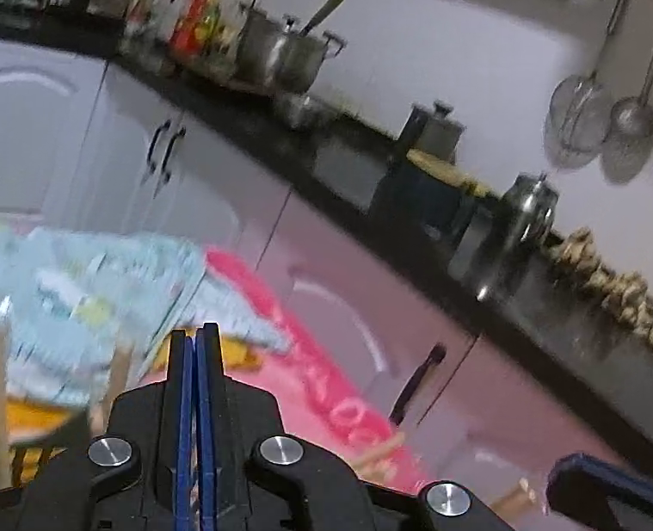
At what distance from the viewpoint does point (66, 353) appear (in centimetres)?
44.2

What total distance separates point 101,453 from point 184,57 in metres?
1.25

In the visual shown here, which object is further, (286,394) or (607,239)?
(607,239)

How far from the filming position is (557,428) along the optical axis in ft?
1.81

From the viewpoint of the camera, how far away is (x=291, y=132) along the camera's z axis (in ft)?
3.32

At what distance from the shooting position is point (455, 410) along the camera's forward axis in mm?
648

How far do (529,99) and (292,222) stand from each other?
0.67 meters

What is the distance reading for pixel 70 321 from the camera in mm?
482

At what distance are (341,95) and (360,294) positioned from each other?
35.33 inches

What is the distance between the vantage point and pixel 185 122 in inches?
41.37

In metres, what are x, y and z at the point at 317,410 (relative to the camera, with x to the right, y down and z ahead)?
(-0.005, 0.161, 0.578)

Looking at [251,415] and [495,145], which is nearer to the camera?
[251,415]

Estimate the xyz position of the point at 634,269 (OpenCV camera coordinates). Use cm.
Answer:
(65.4, 2.3, 97.5)

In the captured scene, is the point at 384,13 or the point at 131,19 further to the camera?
the point at 131,19

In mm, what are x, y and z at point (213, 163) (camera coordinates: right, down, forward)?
(-214, -197, 988)

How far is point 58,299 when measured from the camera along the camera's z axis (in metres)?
0.49

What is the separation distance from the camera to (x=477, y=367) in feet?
2.07

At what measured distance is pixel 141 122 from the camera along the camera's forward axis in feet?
3.86

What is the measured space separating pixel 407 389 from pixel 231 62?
1117 millimetres

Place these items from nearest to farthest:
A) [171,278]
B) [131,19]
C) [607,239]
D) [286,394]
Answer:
[286,394]
[171,278]
[607,239]
[131,19]

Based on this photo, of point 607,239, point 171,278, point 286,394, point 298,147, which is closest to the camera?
point 286,394

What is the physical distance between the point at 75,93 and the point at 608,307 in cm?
137.5

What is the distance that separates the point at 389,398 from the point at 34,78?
117.1 centimetres
